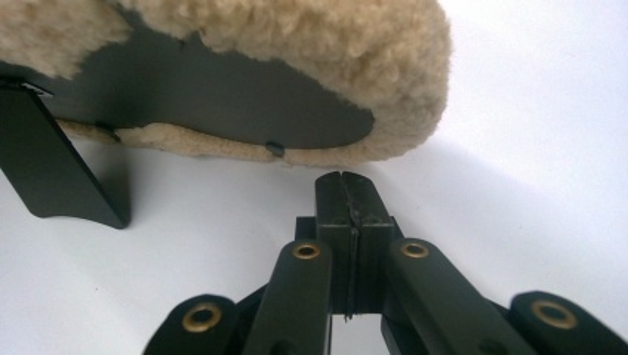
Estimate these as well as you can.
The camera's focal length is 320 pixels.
> What's the range from the camera to pixel 18,96?
A: 94 mm B: 43 mm
A: 94 mm
> what is distance of pixel 400,272 to the camera
A: 65 mm B: 122 mm
A: 65 mm
> Are the camera and pixel 390,317 more than 40 mm apart?
A: Yes B: No
A: Yes
> camera to pixel 219,150 distance pls
A: 325 mm B: 162 mm C: 81 mm
B: 162 mm
> Tell me the distance from the camera to pixel 74,210.
A: 84 mm B: 151 mm
B: 151 mm
